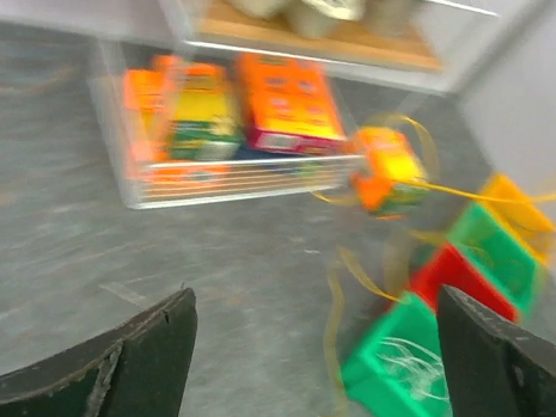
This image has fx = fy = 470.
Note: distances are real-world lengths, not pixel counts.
Let me check the distance from the point at <441, 149> to the point at <283, 208>. Roughly is fine.
Answer: 409 mm
Estimate depth: the point at <311, 271>. Roughly is fine.
Answer: 597 mm
distance camera the point at <283, 208>
Roughly is fine.
Answer: 639 mm
Compute the depth of the point at <272, 146> in camera coordinates. Roughly is fine.
Answer: 566 mm
Along the viewing direction, how far away is the point at <441, 149>? Roughly is fine.
Answer: 884 mm
Estimate the distance from the camera to the point at <393, 397>. Roughly is fine.
Answer: 464 mm
